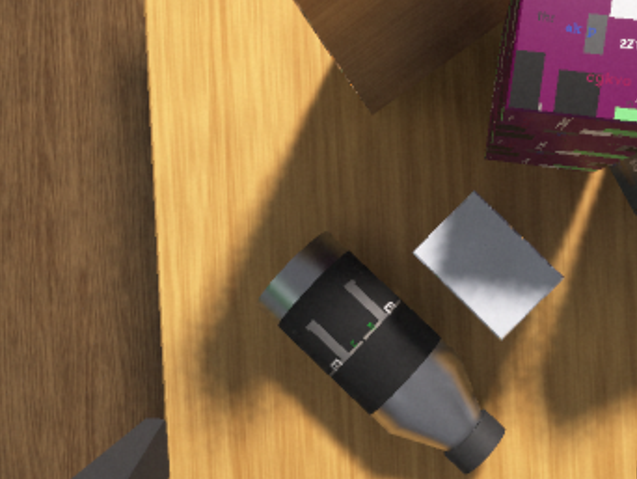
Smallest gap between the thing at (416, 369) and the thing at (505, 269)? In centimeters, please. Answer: 2.3
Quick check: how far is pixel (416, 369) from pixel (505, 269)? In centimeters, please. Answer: 7.1
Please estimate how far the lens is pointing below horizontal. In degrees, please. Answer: 80
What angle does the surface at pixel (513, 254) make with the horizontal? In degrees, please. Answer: 0
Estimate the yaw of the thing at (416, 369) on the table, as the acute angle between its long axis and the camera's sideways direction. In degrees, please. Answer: 43
